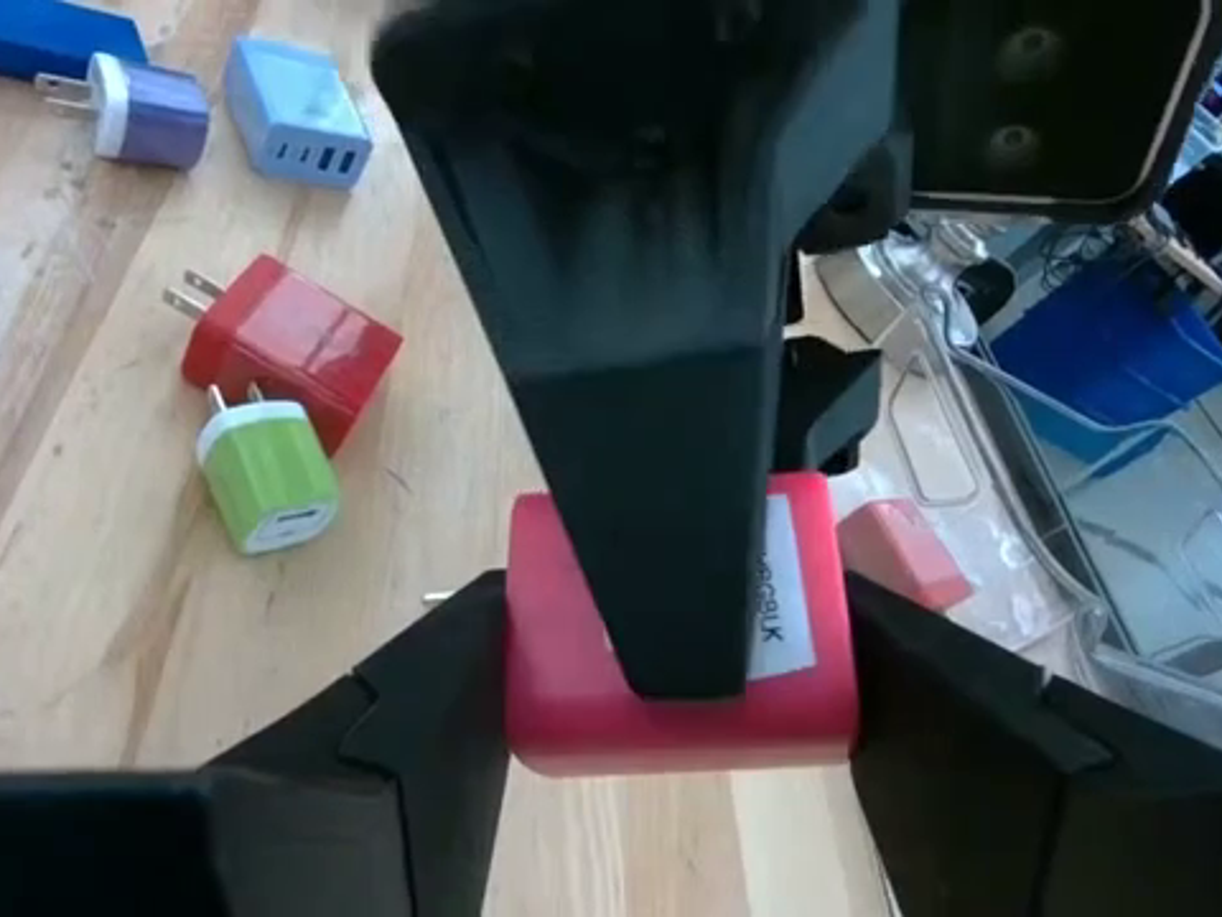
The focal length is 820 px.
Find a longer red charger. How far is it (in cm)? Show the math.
Pixel: (291, 342)
Opposite edges: (202, 301), (365, 401)
Size in the image = √((365 - 202)² + (401 - 301)²) = 191 px
True size ≈ 5.7 cm
Distance from the camera = focal length × true size / size in the image = 820 × 5.7 / 191 = 24.5 cm
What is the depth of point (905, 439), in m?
0.520
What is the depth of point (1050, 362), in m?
2.986
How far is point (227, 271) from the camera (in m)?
0.297
